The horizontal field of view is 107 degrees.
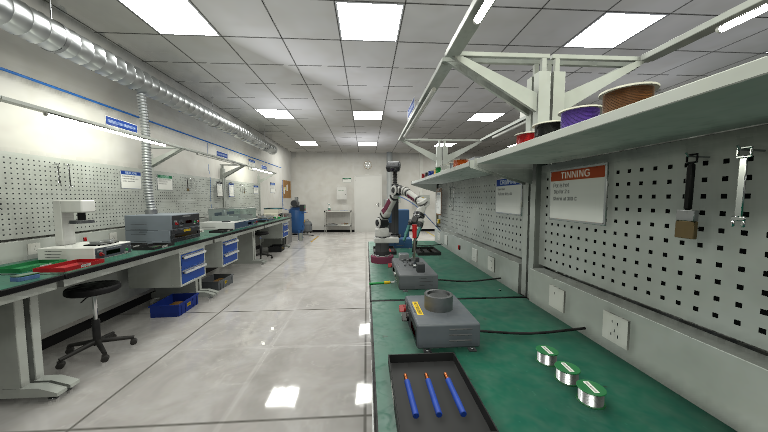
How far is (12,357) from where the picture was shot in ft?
5.682

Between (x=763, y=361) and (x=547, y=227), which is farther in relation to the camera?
(x=547, y=227)

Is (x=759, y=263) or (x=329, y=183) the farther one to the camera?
(x=329, y=183)

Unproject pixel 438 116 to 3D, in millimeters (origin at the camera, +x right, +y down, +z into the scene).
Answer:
(1107, -2020, 5770)

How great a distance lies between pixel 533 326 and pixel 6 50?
391.2cm

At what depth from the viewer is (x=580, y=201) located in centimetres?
102.6

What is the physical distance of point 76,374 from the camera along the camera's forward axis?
6.643 ft

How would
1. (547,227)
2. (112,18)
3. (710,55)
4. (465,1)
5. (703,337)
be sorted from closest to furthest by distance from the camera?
(703,337) → (547,227) → (465,1) → (112,18) → (710,55)

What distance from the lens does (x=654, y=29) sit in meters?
2.799

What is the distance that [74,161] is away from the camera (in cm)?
258.8

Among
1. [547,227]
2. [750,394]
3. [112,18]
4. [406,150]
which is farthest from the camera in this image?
[406,150]

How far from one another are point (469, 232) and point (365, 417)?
1.379 meters

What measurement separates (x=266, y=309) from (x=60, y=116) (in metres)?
2.353

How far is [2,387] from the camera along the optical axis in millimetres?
1739

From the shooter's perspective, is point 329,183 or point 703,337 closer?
point 703,337

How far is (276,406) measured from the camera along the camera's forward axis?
1.709 meters

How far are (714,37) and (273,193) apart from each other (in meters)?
8.564

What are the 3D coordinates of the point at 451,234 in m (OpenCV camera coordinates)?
(0.590, 0.162, 2.485)

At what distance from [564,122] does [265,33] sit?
3082 millimetres

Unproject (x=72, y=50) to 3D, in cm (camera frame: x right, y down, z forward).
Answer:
(-247.3, -131.4, 225.6)

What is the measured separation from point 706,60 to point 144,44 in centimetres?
648.0

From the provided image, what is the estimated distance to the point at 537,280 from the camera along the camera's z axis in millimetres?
1232

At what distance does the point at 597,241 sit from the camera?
3.150 feet
